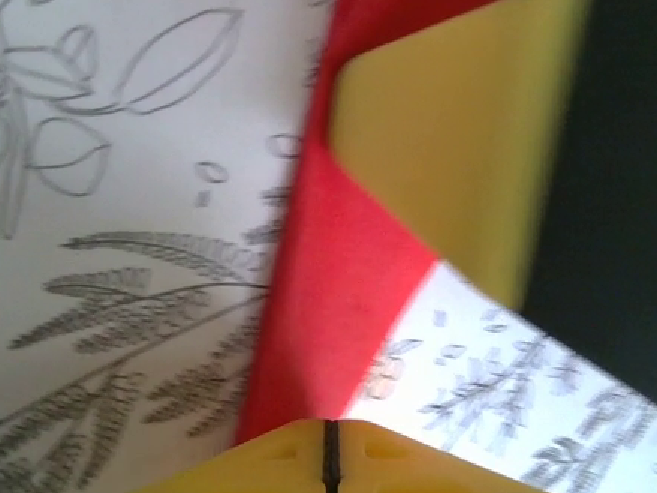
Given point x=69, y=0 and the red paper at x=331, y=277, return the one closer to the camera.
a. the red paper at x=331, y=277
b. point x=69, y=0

b

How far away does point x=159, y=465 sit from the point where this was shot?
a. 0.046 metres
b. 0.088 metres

b

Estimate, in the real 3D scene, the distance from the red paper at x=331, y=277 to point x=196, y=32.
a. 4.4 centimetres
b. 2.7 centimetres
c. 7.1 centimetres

a

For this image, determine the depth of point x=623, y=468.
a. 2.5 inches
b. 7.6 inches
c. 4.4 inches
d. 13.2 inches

b

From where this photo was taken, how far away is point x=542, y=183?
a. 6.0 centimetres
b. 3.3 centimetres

a

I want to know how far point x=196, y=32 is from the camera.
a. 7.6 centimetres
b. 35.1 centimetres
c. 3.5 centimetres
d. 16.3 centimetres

a

